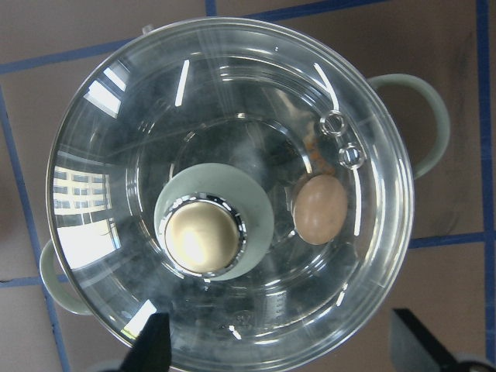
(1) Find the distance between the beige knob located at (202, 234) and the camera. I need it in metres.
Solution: 0.172 m.
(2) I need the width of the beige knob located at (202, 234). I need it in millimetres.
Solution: 36 mm.
